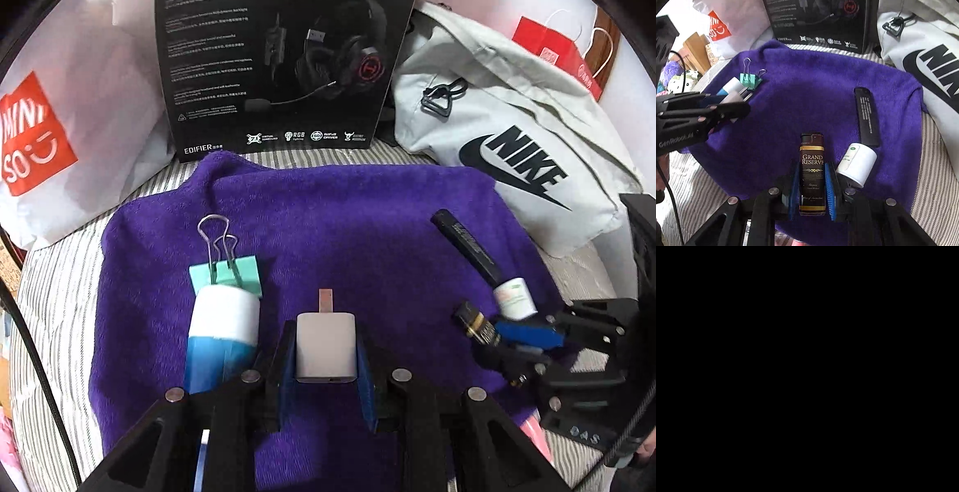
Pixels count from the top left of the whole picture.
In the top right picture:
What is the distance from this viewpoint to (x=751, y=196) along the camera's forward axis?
0.398ft

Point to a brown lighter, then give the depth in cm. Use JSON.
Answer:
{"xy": [812, 173], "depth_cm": 11.2}

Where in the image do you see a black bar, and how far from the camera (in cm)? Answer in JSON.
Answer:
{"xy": [867, 116], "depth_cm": 13.9}

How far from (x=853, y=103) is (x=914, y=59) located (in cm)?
11.0

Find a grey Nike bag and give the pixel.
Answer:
(941, 69)

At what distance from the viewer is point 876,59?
214 mm

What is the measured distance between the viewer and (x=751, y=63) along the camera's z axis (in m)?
0.228

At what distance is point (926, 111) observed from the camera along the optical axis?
0.137 meters

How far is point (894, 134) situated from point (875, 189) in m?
0.065

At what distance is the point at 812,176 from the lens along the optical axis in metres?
0.111

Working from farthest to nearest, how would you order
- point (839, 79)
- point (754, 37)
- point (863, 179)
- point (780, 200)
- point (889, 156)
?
point (754, 37), point (839, 79), point (889, 156), point (863, 179), point (780, 200)

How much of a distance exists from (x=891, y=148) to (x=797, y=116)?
11.7cm

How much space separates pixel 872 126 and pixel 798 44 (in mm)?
254

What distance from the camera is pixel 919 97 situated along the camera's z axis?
11.7 centimetres

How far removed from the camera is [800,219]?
101 millimetres

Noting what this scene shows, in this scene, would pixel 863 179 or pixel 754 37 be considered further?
pixel 754 37

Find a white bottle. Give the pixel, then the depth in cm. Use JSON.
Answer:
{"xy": [856, 164], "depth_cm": 10.0}

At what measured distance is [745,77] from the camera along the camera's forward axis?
8.07 inches

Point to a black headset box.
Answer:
(818, 12)

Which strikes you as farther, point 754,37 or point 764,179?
point 754,37

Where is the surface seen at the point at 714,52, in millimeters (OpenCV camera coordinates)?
(-293, -226, 305)

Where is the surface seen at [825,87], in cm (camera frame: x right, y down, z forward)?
(2.4, -4.9, 18.2)

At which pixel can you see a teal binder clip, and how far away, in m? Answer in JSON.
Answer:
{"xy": [749, 80], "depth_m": 0.202}
